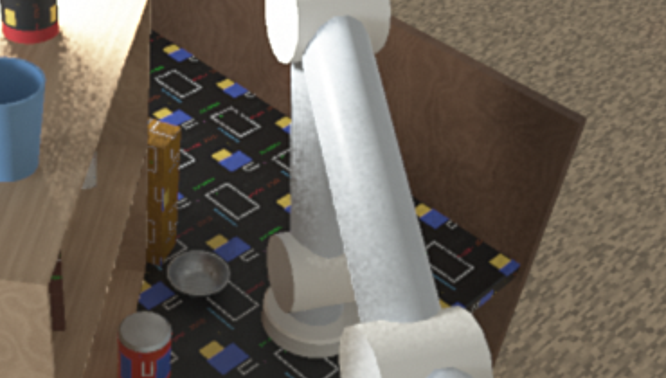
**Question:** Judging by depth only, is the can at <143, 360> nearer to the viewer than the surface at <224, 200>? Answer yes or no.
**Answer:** yes

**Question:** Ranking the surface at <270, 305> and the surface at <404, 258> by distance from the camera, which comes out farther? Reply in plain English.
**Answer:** That's the surface at <270, 305>.

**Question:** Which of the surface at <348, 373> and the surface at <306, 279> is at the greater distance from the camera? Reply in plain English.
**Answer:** The surface at <306, 279> is farther.

